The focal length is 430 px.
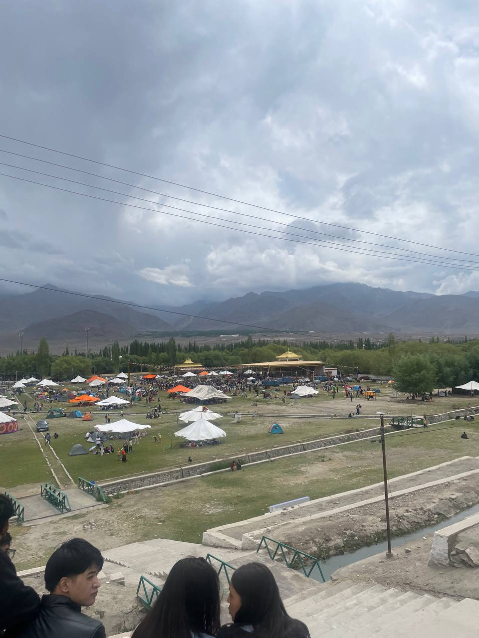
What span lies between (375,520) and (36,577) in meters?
10.6

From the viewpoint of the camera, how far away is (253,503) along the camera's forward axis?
18.2 metres

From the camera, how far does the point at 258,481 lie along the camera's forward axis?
21.4 m

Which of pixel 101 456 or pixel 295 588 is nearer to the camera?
pixel 295 588

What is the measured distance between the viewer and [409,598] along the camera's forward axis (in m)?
8.63

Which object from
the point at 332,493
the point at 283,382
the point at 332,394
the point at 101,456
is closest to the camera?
the point at 332,493

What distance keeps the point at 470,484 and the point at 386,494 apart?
7.85 meters

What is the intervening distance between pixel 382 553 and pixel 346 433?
62.9 ft

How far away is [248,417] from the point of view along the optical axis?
1607 inches

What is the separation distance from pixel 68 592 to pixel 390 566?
36.3 feet

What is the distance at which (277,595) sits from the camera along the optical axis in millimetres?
2664

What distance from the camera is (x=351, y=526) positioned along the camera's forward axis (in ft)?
46.9

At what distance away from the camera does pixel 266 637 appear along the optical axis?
2.54m

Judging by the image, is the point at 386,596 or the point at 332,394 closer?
the point at 386,596

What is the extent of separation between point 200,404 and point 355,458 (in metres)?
27.1

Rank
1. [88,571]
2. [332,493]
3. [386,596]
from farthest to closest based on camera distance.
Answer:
1. [332,493]
2. [386,596]
3. [88,571]

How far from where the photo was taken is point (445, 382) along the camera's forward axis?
57.4 metres

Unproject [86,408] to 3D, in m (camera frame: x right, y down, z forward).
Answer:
(-17.99, 10.60, 50.47)

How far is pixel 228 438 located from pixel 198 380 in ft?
147

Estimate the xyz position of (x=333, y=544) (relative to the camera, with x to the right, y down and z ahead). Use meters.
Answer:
(2.94, 7.05, 13.43)

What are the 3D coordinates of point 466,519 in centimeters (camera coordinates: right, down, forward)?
(609, 539, 1152)

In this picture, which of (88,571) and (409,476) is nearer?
(88,571)

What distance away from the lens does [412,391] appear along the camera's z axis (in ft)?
165
